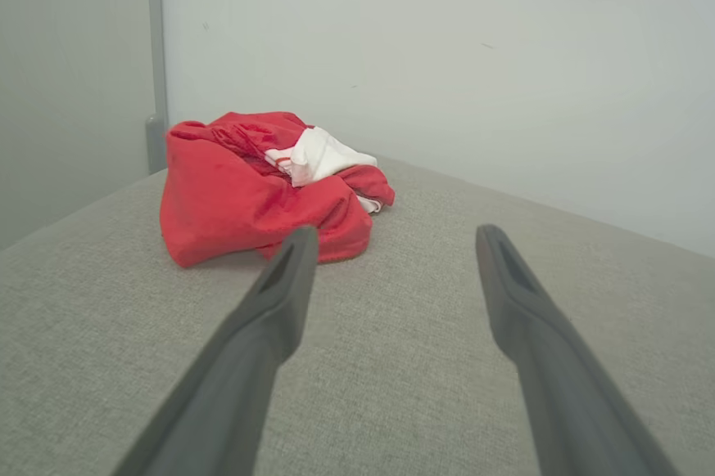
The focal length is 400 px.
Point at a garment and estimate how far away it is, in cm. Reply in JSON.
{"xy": [241, 198], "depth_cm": 27.1}
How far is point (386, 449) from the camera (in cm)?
20.7
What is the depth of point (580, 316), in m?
0.316
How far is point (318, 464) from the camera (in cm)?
19.6
